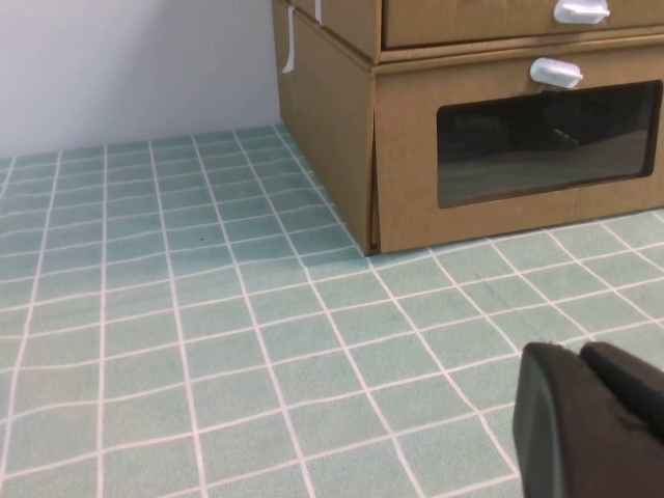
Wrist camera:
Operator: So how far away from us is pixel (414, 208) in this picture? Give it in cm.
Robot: 45.8
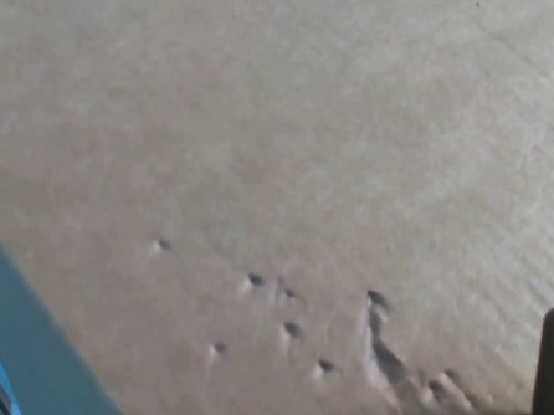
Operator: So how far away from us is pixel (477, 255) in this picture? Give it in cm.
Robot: 13.7
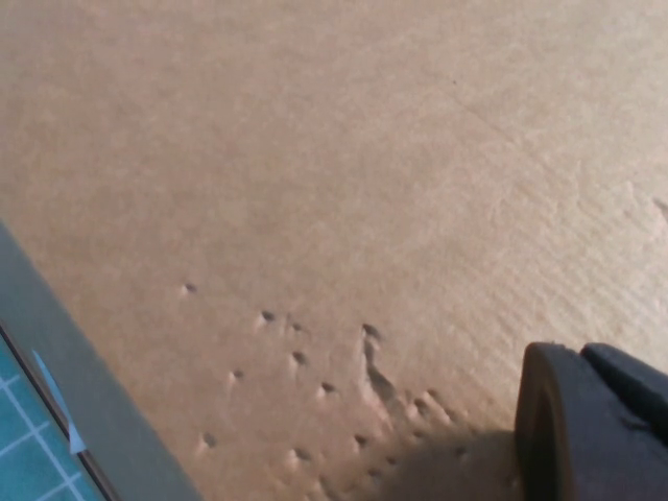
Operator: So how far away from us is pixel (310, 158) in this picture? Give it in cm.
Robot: 15.7
